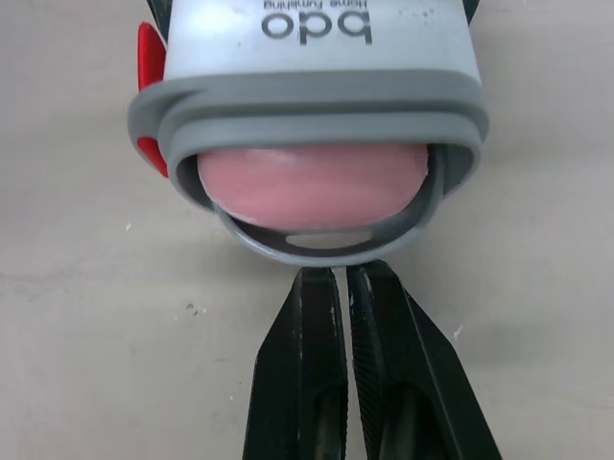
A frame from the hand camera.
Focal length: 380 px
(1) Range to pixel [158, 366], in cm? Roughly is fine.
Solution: Around 12 cm.
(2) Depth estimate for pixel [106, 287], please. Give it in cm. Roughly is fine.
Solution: Around 12 cm.
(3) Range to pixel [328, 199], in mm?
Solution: Around 66 mm.
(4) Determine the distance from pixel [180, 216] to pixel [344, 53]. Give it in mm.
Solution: Around 83 mm.
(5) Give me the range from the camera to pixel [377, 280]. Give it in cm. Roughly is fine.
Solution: Around 8 cm.
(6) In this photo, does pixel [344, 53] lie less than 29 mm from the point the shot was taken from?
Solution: No.
